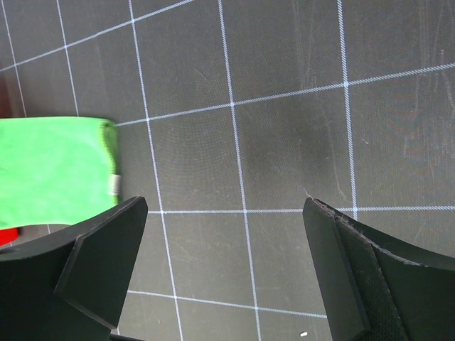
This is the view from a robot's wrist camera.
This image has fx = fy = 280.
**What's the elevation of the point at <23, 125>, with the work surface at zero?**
16 mm

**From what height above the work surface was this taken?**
262 mm

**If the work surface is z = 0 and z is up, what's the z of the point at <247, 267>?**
0 mm

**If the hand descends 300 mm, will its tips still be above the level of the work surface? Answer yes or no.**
no

